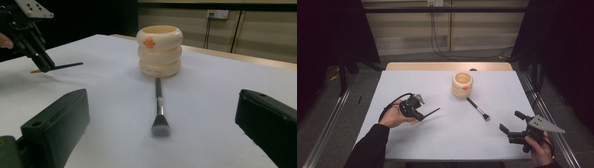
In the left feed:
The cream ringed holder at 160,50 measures 9.6 centimetres across.
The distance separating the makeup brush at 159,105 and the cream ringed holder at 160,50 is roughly 11.8 centimetres.
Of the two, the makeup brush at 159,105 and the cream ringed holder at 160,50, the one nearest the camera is the makeup brush.
